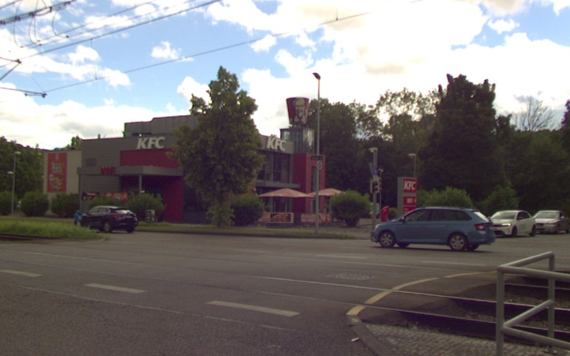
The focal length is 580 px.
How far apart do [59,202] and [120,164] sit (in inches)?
302

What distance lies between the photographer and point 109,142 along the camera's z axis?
56.4m

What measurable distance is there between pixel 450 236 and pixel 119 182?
139 ft

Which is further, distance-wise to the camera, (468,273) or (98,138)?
(98,138)

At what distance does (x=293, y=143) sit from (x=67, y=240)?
3620 centimetres

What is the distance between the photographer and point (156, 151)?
53.4m

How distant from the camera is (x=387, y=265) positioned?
13302 mm

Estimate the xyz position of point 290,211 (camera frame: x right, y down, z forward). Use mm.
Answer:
(458, 3222, 56728)

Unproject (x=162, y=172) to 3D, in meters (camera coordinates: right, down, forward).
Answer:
(-10.61, -0.43, 49.37)

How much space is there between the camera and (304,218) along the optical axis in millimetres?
46795

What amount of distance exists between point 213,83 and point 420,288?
2631 centimetres

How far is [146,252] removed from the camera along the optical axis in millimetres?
17039

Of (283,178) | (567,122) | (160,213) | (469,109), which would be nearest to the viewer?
(160,213)

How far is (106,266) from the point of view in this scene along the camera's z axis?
41.8 ft

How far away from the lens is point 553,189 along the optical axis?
214 ft

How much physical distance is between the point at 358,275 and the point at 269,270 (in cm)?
188

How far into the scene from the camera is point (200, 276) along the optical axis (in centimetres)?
1097

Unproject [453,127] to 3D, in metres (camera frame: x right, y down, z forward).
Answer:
(15.00, -4.41, 52.42)

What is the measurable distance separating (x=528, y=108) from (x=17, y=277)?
7874 centimetres

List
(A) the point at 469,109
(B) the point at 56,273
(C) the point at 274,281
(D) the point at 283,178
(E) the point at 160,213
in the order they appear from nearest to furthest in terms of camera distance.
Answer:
(C) the point at 274,281, (B) the point at 56,273, (E) the point at 160,213, (A) the point at 469,109, (D) the point at 283,178

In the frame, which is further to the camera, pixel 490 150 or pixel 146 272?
pixel 490 150

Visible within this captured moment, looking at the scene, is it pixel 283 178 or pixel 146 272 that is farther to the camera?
pixel 283 178

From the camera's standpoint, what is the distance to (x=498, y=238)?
18442 mm
